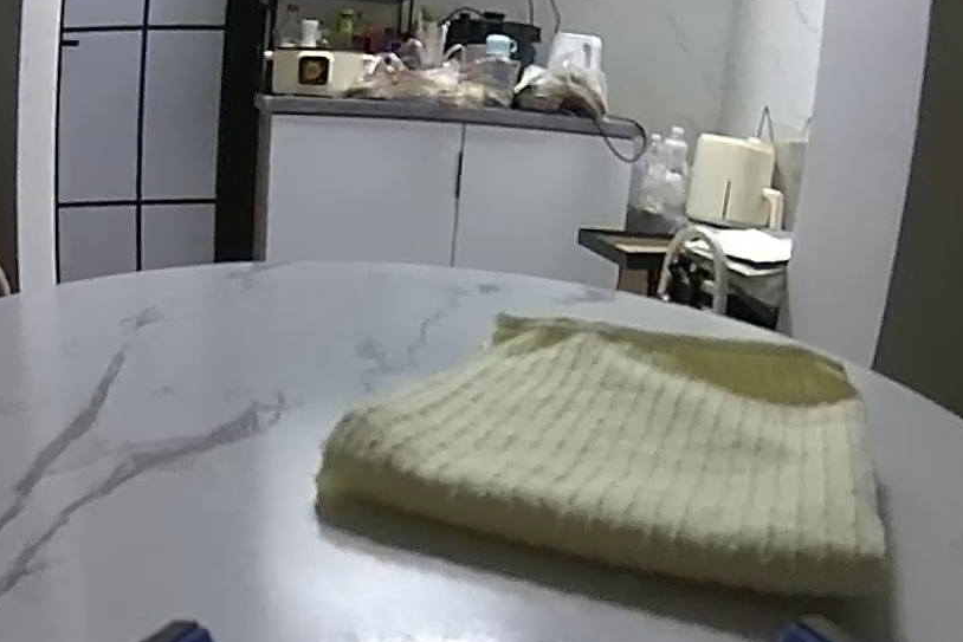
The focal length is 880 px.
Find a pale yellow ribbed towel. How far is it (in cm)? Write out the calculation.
Pixel: (613, 465)
Endpoints: (383, 397), (878, 488)
Size in the image = √((878 - 383)² + (488 - 397)²) = 503 px
Physical size ≈ 16.6 cm
Depth = focal length × physical size / size in the image = 880 × 16.6 / 503 = 29.0 cm
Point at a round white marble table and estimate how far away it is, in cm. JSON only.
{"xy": [33, 441], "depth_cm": 28.3}
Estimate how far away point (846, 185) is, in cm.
126.3
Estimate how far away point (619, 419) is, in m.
0.319
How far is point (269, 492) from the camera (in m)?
0.269
